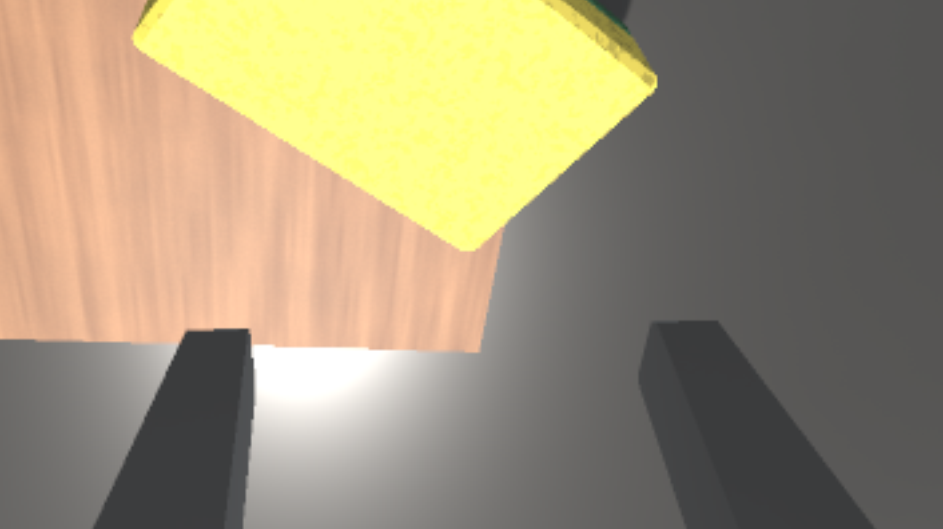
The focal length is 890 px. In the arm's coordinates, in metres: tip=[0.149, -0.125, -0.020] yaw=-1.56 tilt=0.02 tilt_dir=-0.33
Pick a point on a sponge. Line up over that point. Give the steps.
Sponge: at (388, 22)
Spot straight below the gripper: (403, 19)
Offset right in the picture ≈ -0.003 m
Offset up in the picture ≈ -0.001 m
Picture right, in the arm's axes = (cos(yaw), sin(yaw)) = (cos(-1.56), sin(-1.56)) = (0.011, -1.000)
Picture up, in the arm's axes = (-sin(yaw), cos(yaw)) = (1.000, 0.011)
Move = offset right × picture right + offset up × picture up = -0.003 × (0.011, -1.000) + (-0.001) × (1.000, 0.011) = (-0.001, 0.003) m
New position = tip + move = (0.149, -0.125) + (-0.001, 0.003) = (0.148, -0.122) m
Distance to move = √((-0.001)² + 0.003²) = 0.003 m
Lined up before the move (within 0.02 m)? 0.003 < 0.02, so yes
